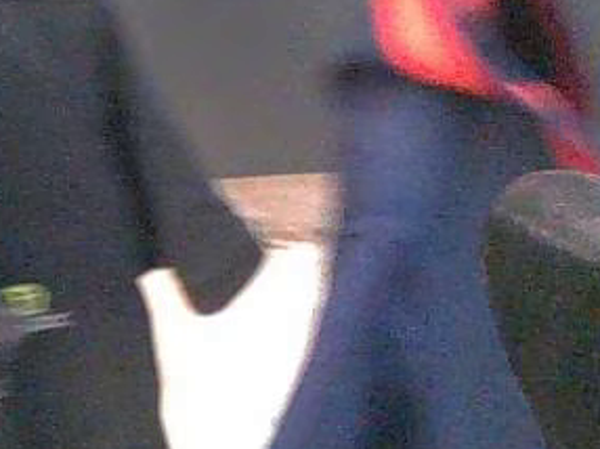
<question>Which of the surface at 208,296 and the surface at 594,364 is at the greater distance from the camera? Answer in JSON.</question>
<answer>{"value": "surface at 208,296"}</answer>
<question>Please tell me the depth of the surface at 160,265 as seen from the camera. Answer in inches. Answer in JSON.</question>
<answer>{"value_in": 16.5}</answer>
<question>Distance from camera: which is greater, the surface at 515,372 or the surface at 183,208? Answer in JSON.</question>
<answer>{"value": "surface at 183,208"}</answer>
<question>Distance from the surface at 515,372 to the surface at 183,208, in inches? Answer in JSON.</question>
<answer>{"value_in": 12.5}</answer>
